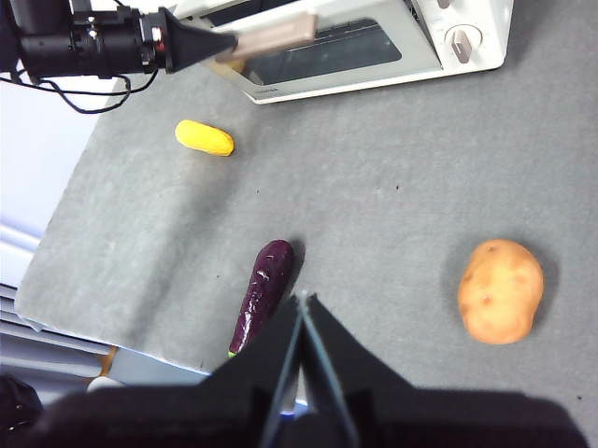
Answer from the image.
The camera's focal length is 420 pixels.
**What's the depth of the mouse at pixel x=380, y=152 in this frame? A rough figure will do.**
mouse not found

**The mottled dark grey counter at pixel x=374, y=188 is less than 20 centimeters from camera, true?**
no

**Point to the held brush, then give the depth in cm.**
not in frame

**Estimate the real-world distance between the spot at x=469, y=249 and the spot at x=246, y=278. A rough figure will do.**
about 28 centimeters

